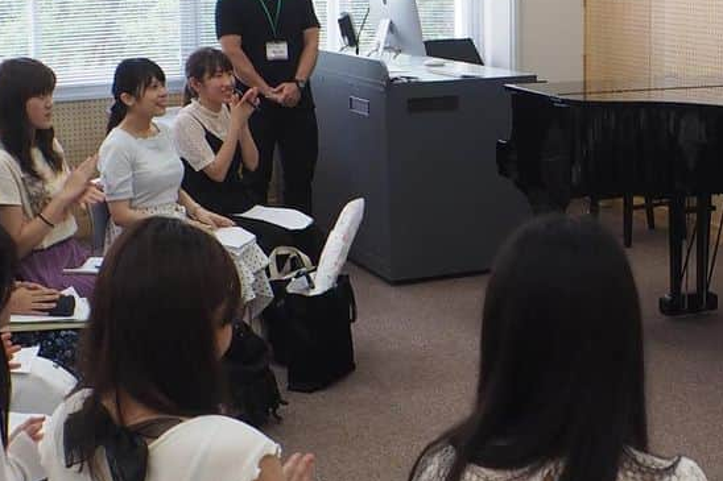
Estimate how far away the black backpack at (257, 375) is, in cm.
466.4
